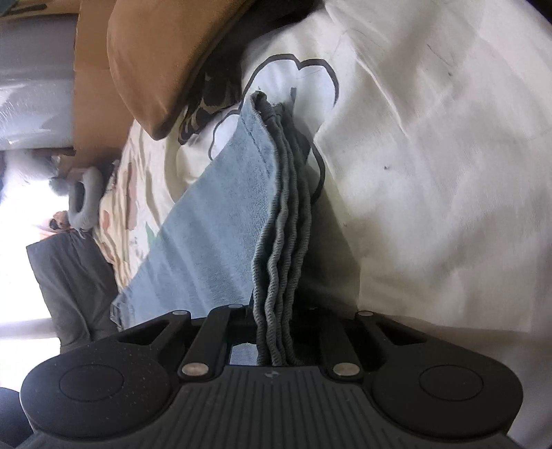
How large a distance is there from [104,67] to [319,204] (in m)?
0.647

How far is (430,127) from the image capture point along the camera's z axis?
7.3 cm

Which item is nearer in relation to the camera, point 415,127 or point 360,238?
point 415,127

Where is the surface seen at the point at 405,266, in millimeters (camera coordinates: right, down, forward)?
(52, 13, 86)

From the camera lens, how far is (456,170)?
0.067 meters

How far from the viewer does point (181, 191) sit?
261 millimetres

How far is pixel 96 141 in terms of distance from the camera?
76.0cm

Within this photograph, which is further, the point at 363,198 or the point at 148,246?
the point at 148,246

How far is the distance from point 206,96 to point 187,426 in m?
0.194

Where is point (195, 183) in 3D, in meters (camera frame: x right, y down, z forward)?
(-0.064, -0.040, 0.210)

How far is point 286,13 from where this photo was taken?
0.110 metres

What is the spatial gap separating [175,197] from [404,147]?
0.772ft

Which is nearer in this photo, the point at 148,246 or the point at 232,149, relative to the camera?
the point at 232,149

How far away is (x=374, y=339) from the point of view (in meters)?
0.066

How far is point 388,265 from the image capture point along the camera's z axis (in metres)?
0.093

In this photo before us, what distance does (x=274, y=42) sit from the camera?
0.129m

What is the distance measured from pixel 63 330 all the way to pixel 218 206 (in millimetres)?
1192

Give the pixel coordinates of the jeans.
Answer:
[214,221]
